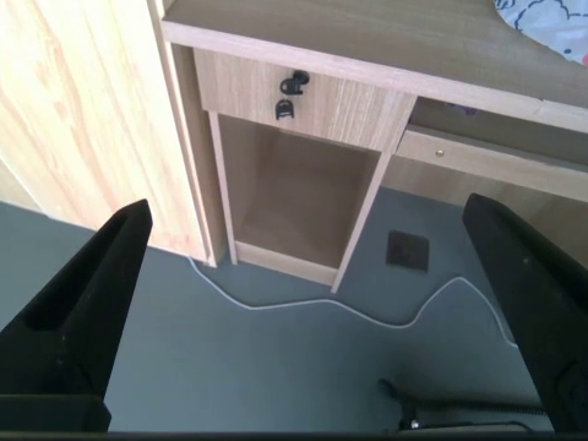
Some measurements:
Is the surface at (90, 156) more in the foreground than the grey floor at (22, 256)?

Yes.

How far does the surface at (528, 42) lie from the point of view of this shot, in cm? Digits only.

52.2

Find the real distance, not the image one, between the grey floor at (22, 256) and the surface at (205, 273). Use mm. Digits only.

532

